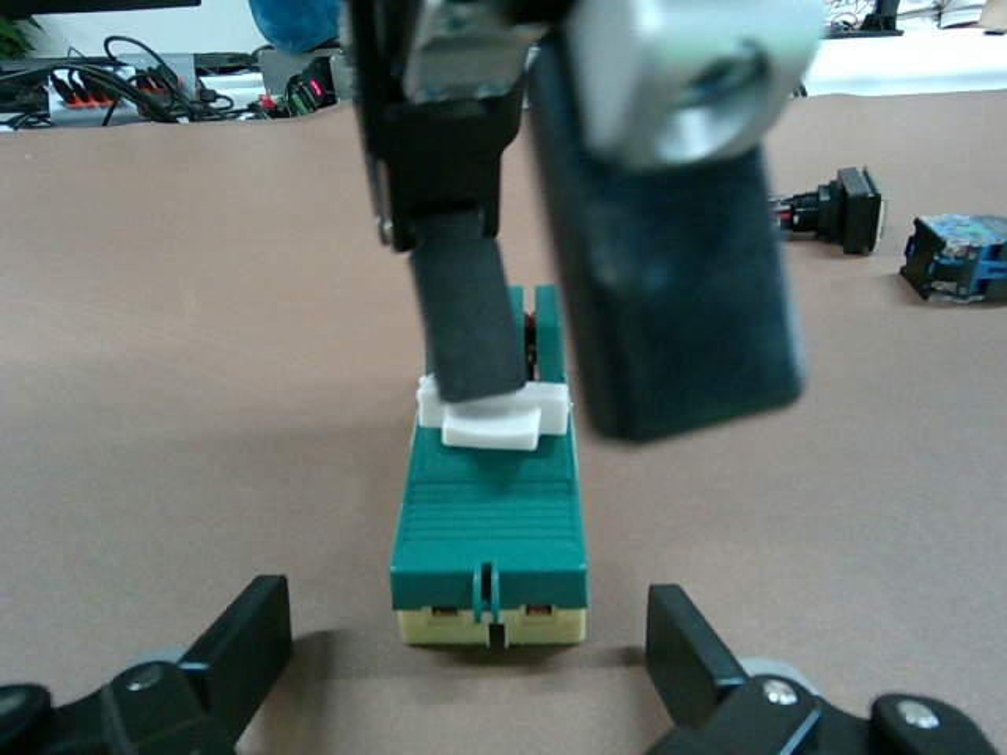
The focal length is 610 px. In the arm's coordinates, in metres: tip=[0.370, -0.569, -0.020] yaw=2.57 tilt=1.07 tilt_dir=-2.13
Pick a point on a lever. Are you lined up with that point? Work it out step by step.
Lever: pixel (493, 422)
Going straight down, the gripper lands at: (470, 614)
Error right in the picture ≈ 0.009 m
Error up in the picture ≈ 0.020 m
Picture right, in the arm's axes = (cos(yaw), sin(yaw)) = (cos(2.57), sin(2.57)) = (-0.841, 0.541)
Picture up, in the arm's axes = (-sin(yaw), cos(yaw)) = (-0.541, -0.841)
Move = error right · picture right + error up · picture up = 0.009 · (-0.841, 0.541) + 0.020 · (-0.541, -0.841) = (-0.018, -0.012) m
Target = tip + move = (0.370, -0.569) + (-0.018, -0.012) = (0.352, -0.581) m
Length of the move = √((-0.018)² + (-0.012)²) = 0.022 m
Lined up (within 0.02 m)? 0.022 ≥ 0.02, so no
